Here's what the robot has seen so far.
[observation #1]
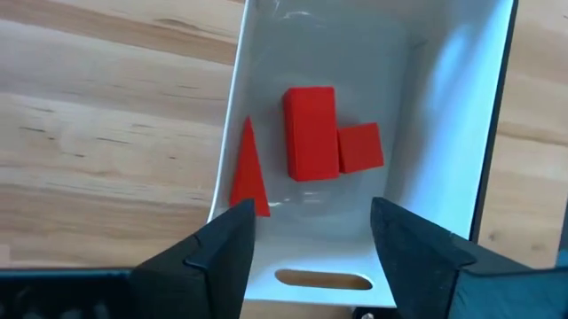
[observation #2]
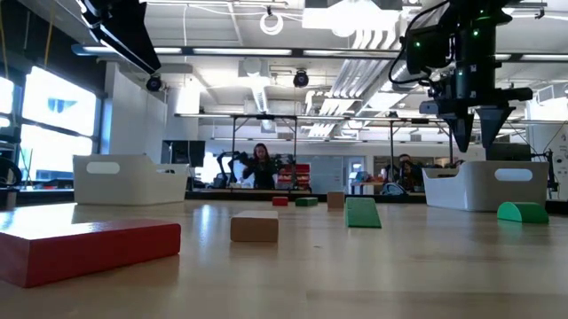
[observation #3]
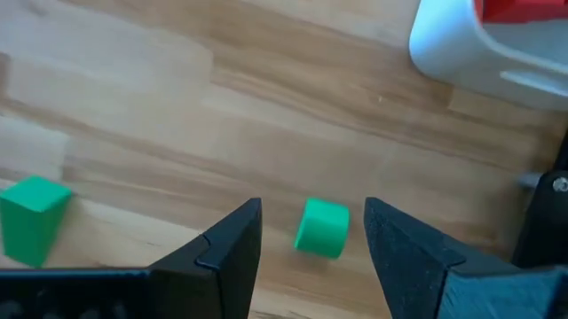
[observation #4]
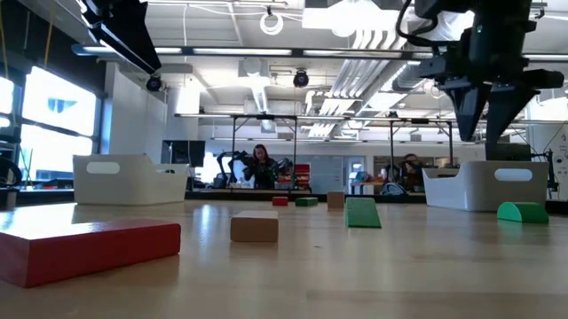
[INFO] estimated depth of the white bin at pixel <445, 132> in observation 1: 18.7 cm
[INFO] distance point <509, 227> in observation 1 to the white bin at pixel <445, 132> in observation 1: 15.0 cm
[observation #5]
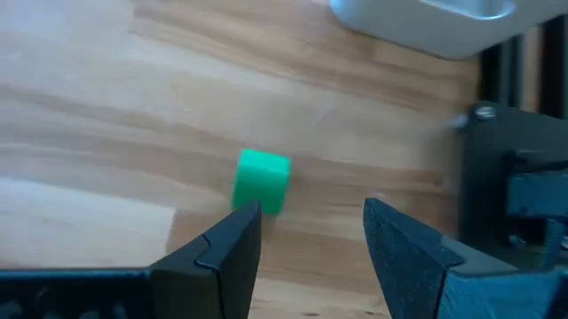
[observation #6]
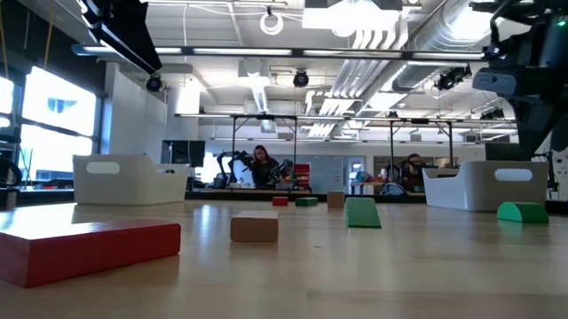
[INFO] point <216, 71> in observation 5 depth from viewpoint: 19.6 cm
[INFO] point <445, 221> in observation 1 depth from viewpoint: 17.4 cm
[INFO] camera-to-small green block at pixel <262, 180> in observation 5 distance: 17.1 cm
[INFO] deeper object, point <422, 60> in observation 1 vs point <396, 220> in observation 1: Point <422, 60> in observation 1
